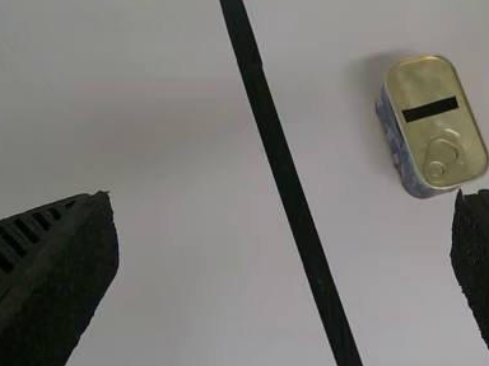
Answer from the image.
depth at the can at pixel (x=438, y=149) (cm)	36
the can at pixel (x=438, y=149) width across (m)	0.07
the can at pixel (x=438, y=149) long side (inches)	4
